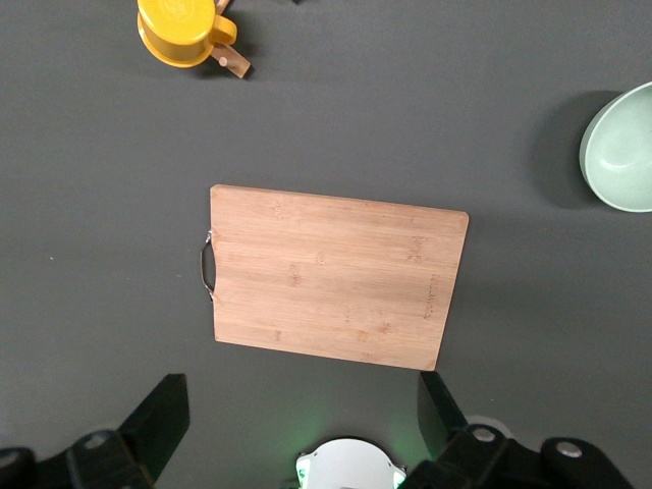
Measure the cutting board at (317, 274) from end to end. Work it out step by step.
True size ~ 32.5 cm
Edge pixels: (215, 262), (452, 292)
Size in the image = sqrt((452 - 215)**2 + (292 - 262)**2) = 239 px
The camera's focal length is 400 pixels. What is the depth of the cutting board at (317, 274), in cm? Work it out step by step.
Distance = focal length * true size / size in the image = 400 * 32.5 / 239 = 54.4 cm
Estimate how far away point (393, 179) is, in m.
0.491
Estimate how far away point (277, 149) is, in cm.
49.3
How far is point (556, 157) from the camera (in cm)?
46.2
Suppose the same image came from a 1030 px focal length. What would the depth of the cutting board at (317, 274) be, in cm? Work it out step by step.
Distance = focal length * true size / size in the image = 1030 * 32.5 / 239 = 140.1 cm
